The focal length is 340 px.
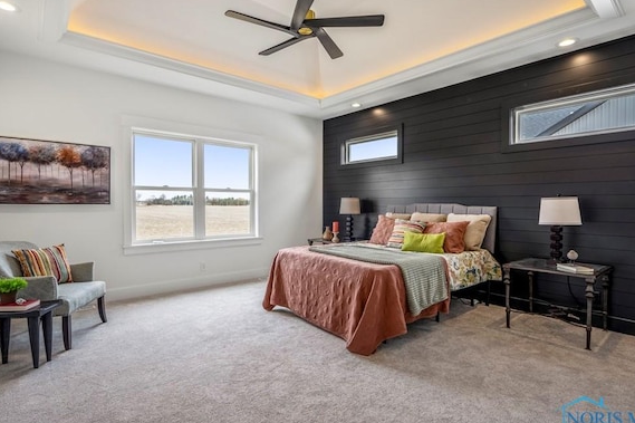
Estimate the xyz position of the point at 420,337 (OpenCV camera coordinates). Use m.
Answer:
(0.90, 1.10, 2.97)

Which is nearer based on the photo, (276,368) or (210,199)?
(276,368)

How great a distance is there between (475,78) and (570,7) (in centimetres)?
125

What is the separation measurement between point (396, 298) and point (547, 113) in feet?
8.89

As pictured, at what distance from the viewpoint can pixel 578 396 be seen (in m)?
2.03

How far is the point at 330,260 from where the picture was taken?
10.6ft

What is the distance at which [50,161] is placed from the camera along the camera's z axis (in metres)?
3.74

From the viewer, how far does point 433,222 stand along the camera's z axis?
13.8 feet

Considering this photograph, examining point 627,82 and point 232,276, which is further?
point 232,276

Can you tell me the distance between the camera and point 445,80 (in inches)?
168

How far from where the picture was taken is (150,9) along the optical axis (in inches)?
139

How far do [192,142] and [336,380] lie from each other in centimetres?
389

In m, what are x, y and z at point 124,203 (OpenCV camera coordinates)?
(-2.38, -0.10, 4.26)

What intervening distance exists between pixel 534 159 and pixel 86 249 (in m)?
5.13

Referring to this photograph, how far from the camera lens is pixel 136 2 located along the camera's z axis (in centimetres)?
343

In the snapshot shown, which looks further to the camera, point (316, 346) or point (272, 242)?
point (272, 242)

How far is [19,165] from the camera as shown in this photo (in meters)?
3.58

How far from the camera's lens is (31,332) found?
2.46 metres

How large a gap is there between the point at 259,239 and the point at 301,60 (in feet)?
9.06

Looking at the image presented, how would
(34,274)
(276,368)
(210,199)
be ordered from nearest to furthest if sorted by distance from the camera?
(276,368) < (34,274) < (210,199)

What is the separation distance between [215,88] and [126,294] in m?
2.88

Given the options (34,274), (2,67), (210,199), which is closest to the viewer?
(34,274)

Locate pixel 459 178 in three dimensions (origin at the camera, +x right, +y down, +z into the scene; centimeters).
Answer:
(182, -43, 434)
